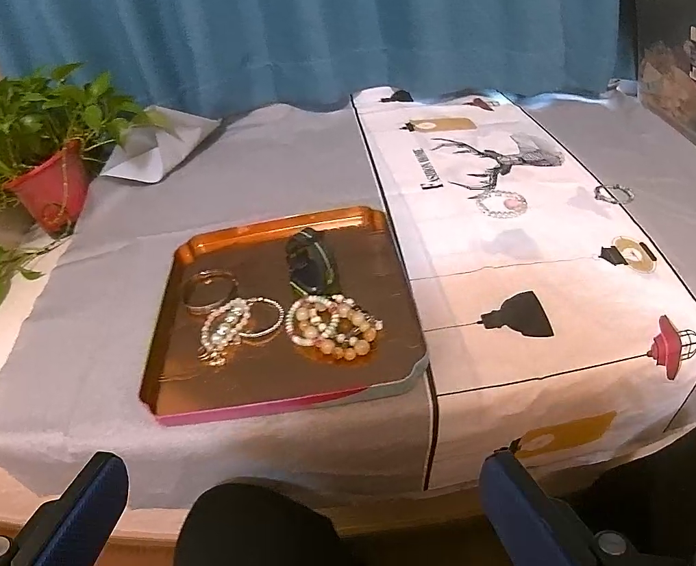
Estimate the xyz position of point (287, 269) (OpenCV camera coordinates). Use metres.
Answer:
(-0.065, -0.015, 0.450)

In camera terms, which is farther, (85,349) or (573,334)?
(85,349)

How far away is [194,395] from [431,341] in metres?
0.212

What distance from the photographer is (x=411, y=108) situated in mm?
761

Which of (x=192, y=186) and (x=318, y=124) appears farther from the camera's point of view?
(x=318, y=124)

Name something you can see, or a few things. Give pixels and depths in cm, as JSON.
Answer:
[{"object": "copper tray", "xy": [169, 373], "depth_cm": 36.4}, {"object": "dark watch", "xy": [310, 262], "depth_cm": 39.0}, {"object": "table", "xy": [238, 195], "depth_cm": 58.9}]

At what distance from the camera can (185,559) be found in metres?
0.244

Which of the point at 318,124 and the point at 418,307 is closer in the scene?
the point at 418,307

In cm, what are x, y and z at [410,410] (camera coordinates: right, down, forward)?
(4.9, 9.6, 31.0)

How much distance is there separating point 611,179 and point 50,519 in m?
0.679

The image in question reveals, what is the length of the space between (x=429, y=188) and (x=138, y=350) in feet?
1.313

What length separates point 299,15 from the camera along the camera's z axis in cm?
65.2

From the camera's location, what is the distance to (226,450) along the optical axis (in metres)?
0.315

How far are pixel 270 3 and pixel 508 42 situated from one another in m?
0.444

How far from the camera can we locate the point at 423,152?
61.7 centimetres

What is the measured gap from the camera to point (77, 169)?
576mm

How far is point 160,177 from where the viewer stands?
2.200ft

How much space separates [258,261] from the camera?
46.9cm
